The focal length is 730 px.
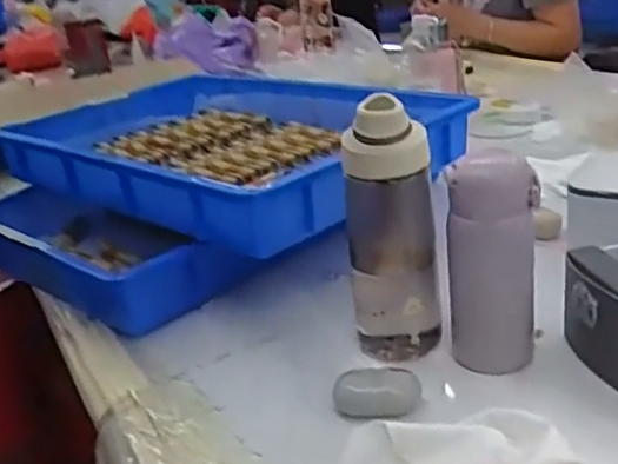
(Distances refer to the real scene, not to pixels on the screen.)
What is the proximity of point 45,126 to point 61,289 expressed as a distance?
293 mm

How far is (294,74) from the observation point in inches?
59.84

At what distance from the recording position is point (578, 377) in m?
0.585

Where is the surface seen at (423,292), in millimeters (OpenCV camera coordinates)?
(95, 51, 608)

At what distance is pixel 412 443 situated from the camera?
484 mm

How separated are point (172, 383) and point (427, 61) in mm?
823

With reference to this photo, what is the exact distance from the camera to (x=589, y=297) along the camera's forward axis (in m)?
0.555

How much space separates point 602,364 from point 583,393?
35mm

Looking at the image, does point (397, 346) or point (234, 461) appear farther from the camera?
point (397, 346)

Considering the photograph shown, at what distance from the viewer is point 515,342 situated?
22.88 inches

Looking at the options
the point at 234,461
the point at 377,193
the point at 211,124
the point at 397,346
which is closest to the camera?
the point at 234,461

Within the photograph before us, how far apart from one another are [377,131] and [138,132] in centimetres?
59.8

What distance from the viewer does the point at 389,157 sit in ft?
1.852

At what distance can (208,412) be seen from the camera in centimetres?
57.9

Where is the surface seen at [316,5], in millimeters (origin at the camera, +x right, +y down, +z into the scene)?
(16, -505, 1626)

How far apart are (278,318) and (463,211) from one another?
0.763 feet

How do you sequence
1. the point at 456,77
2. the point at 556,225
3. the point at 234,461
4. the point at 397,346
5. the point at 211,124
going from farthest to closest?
the point at 456,77 > the point at 211,124 > the point at 556,225 > the point at 397,346 > the point at 234,461

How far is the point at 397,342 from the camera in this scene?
2.192ft

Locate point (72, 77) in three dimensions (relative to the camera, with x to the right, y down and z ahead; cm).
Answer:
(-69.5, -45.5, 215.1)

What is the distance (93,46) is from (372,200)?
1.814 metres

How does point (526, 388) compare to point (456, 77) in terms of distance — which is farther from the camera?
point (456, 77)

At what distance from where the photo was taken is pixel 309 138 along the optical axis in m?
0.951

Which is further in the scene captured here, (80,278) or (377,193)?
(80,278)
